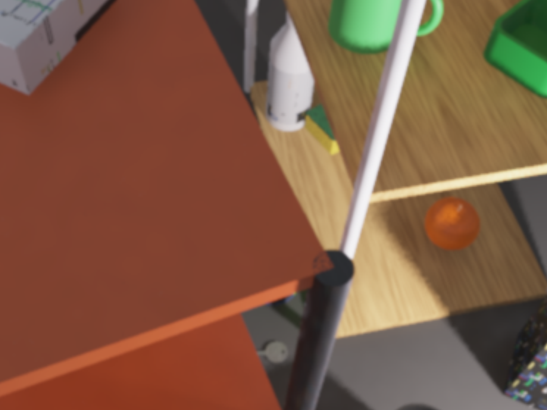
Q1. Which is the closer of the two, the mug at (372, 0) or the spot at pixel (399, 231)?
A1. the mug at (372, 0)

Q2. Please report the distance between the lens and the bottle at (287, 81).
A2. 105 centimeters

Q3. Tell me how far into the scene the spot at pixel (343, 180) sits, measured from the camera.
A3. 110 centimeters

Q4. If I'm looking through this camera, how far away is the spot at pixel (285, 72)?
A4. 104 centimeters

Q5. Is distance camera to the spot at pixel (360, 290) smaller than 67 centimeters? Reply YES or NO.
A5. NO

